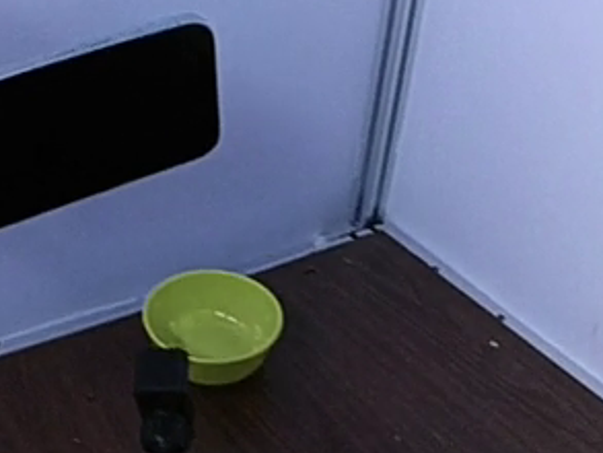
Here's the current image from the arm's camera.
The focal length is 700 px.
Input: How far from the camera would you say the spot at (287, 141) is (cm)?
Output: 72.1 cm
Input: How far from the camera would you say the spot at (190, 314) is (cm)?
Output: 60.4 cm
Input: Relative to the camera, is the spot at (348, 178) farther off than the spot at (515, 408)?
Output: Yep
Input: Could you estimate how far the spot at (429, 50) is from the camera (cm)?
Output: 71.1 cm
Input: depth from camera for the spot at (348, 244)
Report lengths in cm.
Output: 75.6 cm
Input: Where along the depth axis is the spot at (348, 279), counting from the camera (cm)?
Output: 70.5 cm
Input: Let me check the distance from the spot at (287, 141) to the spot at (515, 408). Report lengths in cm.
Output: 35.0 cm
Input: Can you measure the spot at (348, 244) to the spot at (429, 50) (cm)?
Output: 22.4 cm
